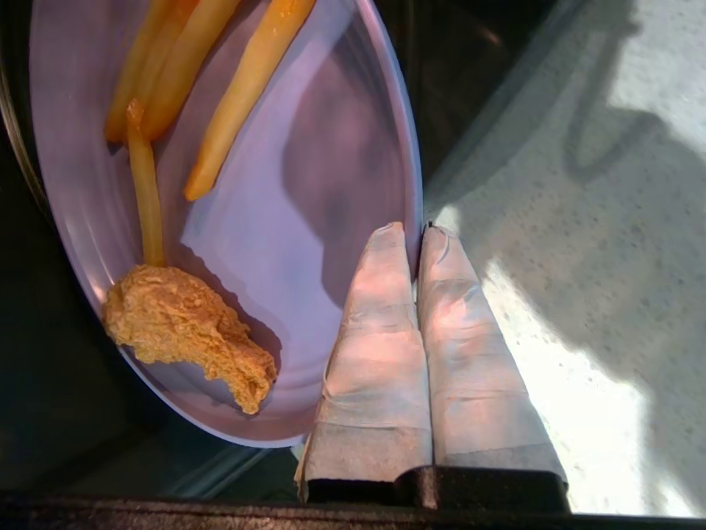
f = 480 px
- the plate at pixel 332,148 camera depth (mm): 154
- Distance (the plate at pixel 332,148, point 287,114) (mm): 23
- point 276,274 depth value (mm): 185
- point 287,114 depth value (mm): 163
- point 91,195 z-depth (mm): 223
